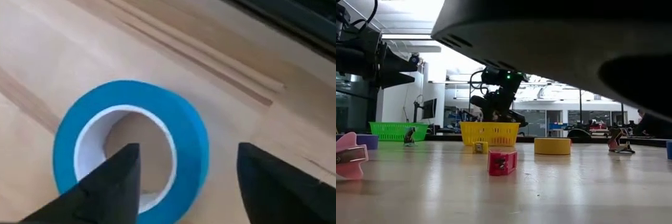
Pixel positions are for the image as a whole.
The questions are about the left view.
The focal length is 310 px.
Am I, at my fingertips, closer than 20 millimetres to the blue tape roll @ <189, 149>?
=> yep
